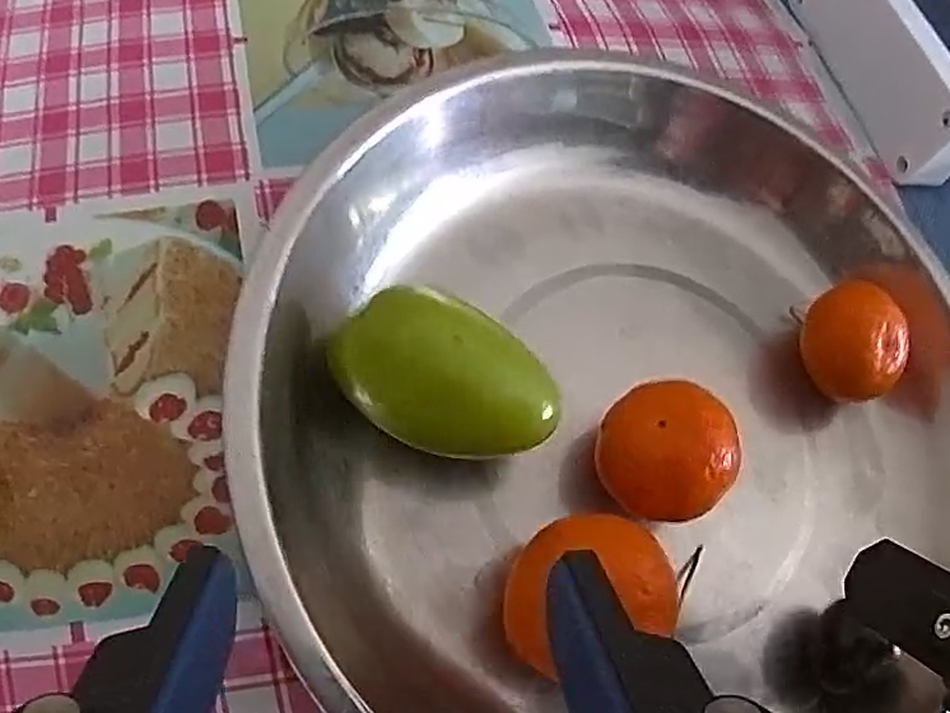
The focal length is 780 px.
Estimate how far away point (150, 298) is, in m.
0.206
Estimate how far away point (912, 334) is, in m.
0.216
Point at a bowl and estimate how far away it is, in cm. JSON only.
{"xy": [623, 107], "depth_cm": 22.9}
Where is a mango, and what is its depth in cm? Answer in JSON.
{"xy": [438, 371], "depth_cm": 17.5}
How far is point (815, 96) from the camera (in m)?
0.285
